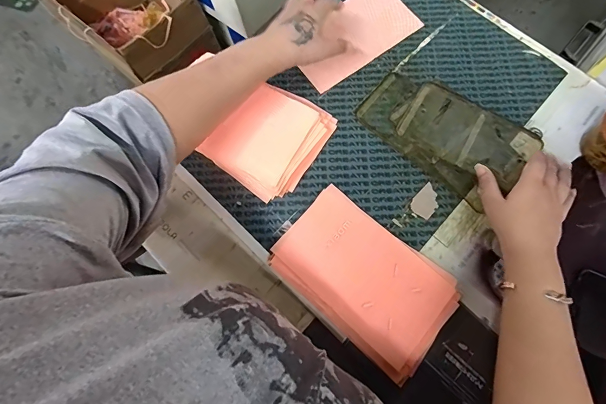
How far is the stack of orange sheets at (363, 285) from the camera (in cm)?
40.8
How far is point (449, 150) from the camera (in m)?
0.472
